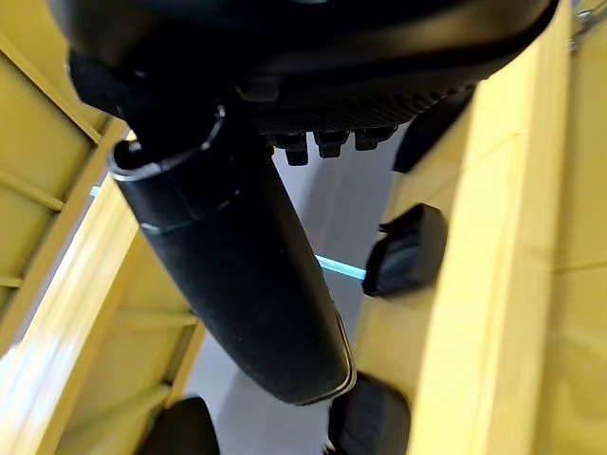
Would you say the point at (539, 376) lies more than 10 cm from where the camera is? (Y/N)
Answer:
Y.
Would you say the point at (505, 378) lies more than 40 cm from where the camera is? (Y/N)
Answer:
N.
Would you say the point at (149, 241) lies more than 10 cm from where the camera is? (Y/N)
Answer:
N.
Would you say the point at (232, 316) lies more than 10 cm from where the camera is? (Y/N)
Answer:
N.
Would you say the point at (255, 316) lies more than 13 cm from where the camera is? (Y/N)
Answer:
N.
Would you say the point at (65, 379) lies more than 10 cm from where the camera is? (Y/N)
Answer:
Y.
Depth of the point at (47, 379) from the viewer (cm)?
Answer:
22.5
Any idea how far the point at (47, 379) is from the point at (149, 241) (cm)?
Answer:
26.3
